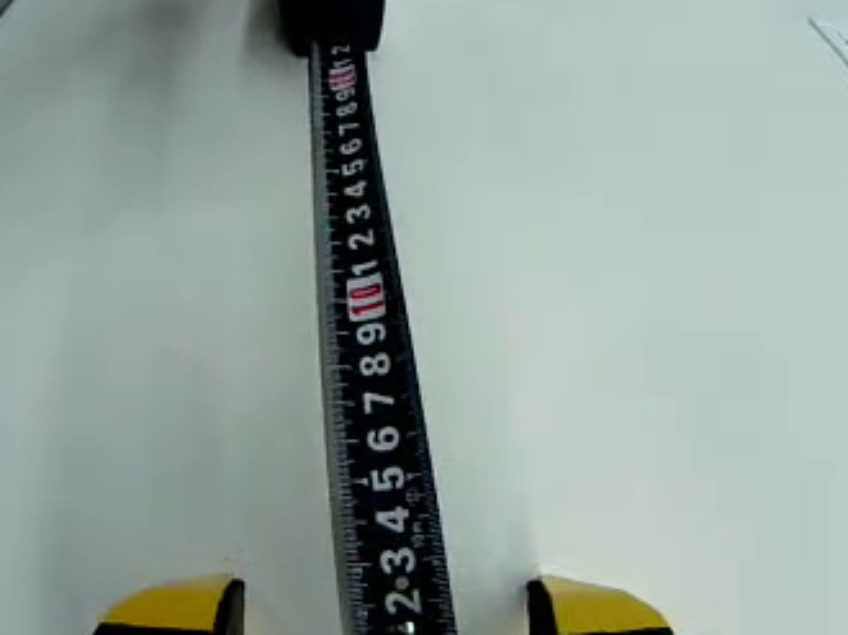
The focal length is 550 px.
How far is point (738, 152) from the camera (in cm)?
18.5
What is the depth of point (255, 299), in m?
0.165
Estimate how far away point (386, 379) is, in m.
0.137
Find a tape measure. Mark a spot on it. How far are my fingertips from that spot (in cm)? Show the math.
Where the fingertips would meet: at (385, 576), depth ≈ 12.5 cm
Tape measure: at (384, 492), depth ≈ 12.4 cm
Ahead = object depth - fingertip depth = 12.4 - 12.5 = -0.1 cm
Right of the fingertips ≈ 0.0 cm
Down from the fingertips ≈ -2.3 cm
Distance = √(ahead² + right² + down²) = √((-0.1)² + 0.0² + (-2.3)²) = 2.3 cm
